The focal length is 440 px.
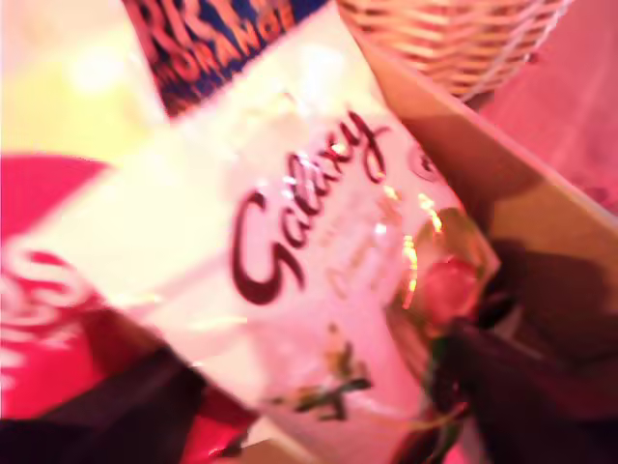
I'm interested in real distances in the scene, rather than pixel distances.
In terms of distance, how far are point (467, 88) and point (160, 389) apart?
0.579 feet

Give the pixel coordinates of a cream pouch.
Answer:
[290,242]

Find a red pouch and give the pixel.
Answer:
(38, 319)

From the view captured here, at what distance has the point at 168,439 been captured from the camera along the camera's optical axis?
104 millimetres

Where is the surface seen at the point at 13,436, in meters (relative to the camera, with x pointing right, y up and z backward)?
(-0.042, -0.028, -0.060)

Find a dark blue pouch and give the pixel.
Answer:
[212,38]

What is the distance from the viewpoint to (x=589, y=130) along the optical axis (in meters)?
0.251

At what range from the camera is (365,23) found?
0.169 metres

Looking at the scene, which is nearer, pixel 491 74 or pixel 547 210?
pixel 547 210

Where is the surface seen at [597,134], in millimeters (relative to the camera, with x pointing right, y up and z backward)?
(161, 58, -250)

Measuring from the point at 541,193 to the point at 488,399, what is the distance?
69 mm

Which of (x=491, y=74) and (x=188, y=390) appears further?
(x=491, y=74)

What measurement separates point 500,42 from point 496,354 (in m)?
0.136

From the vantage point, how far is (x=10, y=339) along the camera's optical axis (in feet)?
0.286

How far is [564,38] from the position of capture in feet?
0.948

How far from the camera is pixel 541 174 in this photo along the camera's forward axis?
137 mm

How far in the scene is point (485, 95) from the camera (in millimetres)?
251

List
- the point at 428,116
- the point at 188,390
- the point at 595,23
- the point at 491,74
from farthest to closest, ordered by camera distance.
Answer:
the point at 595,23 → the point at 491,74 → the point at 428,116 → the point at 188,390

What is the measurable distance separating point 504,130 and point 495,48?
0.221 feet

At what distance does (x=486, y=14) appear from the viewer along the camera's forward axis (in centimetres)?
16.5
